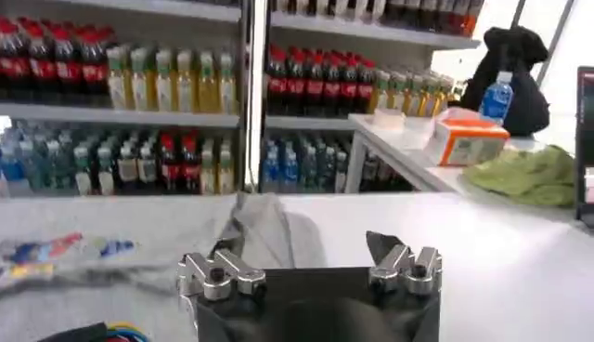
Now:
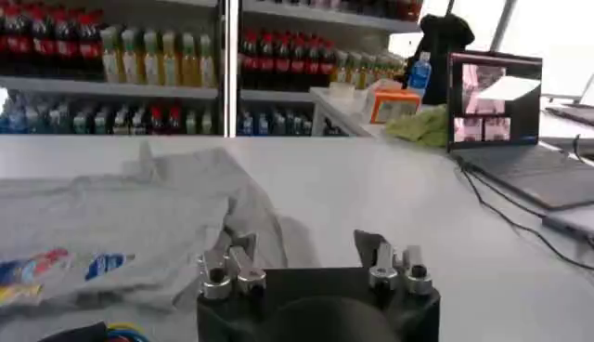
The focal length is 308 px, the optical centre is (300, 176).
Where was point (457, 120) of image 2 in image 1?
[588, 172]
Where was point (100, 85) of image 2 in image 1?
[105, 112]
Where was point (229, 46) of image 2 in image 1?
[253, 66]
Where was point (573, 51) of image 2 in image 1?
out of view
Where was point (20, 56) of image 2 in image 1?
[16, 79]
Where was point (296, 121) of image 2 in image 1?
[329, 151]
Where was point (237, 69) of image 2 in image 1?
[262, 92]
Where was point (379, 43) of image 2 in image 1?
[422, 61]
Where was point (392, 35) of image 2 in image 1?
[436, 52]
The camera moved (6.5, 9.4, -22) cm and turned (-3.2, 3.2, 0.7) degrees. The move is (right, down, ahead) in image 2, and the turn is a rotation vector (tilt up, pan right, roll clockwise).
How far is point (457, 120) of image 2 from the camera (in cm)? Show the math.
Match in image 1: (588, 172)
Lens distortion: small
Corrected for the turn = (588, 172) rotated by (3.2, -3.2, -0.7) degrees = (558, 152)
Parallax in x = 558 - 457 = 101 px
Pixels from centre = 558 - 300 = 258 px
Depth = (focal length * move right - pixels from centre * move ahead) / parallax = (308 * 6.5 - 258 * (-22)) / 101 = (2002 - (-5676)) / 101 = 7678 / 101 = 76.0 cm
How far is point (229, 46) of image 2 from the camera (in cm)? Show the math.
Match in image 1: (253, 66)
Lens distortion: small
Corrected for the turn = (253, 66) rotated by (3.2, -3.2, -0.7) degrees = (232, 46)
Parallax in x = 232 - 229 = 3 px, too small to triangulate
Estimated depth ~ 115.0 cm
